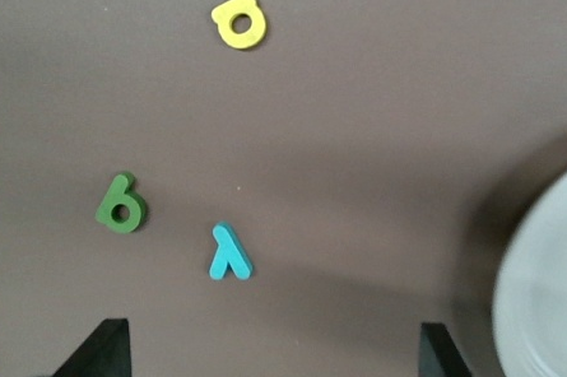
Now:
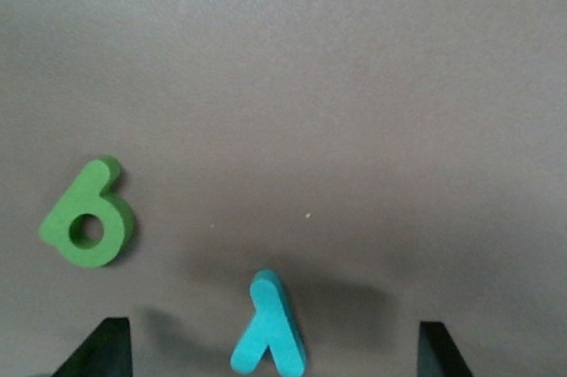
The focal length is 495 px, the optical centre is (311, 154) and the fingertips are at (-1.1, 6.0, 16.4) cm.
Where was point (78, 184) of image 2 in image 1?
[112, 188]
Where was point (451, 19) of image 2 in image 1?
[295, 73]
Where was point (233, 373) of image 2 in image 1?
[211, 280]
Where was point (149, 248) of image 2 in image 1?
[156, 218]
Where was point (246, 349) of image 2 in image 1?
[216, 266]
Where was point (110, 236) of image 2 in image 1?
[133, 215]
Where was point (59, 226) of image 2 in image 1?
[105, 212]
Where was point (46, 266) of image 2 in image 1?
[101, 236]
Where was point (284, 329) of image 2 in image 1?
[236, 253]
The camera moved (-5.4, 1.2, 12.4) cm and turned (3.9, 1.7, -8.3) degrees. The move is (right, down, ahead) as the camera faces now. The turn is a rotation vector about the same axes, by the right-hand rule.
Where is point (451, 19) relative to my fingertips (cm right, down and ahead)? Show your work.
Match in image 1: (295, 73)
Lens distortion: small
Corrected for the turn = (295, 73) rotated by (-3.9, -1.7, 8.3) degrees = (290, 105)
Shift in x = 290 - 451 = -161 px
Pixels from centre = 290 - 311 = -21 px
Depth = (focal length × move right - pixels from centre × move ahead) / shift = (495 × (-5.4) - (-21) × 12.4) / (-161) = (-2673 - (-260.4)) / (-161) = -2412.6 / (-161) = 15.0 cm
Right of the camera = (x - centre x) × depth / focal length = (451 - 311) × 15.0 / 495 = 4.2 cm
Down from the camera = (y - centre y) × depth / focal length = (19 - 154) × 15.0 / 495 = -4.1 cm
Offset = (right, down, depth) - fingertips = (4.2, -4.1, 15.0) - (-1.1, 6.0, 16.4) = (5.3, -10.1, -1.4) cm
Between the fingers? no
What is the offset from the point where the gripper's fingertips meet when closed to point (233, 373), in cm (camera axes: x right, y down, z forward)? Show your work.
Match in image 1: (211, 280)
Lens distortion: small
Corrected for the turn = (211, 280) rotated by (-3.9, -1.7, 8.3) degrees = (173, 300)
Shift in y = 300 - 373 = -73 px
Pixels from centre = 300 - 154 = 146 px
Depth = (focal length × move down - pixels from centre × move ahead) / shift = (495 × 1.2 - 146 × 12.4) / (-73) = (594 - 1810.4) / (-73) = -1216.4 / (-73) = 16.7 cm
Right of the camera = (x - centre x) × depth / focal length = (233 - 311) × 16.7 / 495 = -2.6 cm
Down from the camera = (y - centre y) × depth / focal length = (373 - 154) × 16.7 / 495 = 7.4 cm
Offset = (right, down, depth) - fingertips = (-2.6, 7.4, 16.7) - (-1.1, 6.0, 16.4) = (-1.5, 1.4, 0.3) cm
Between the fingers? maybe
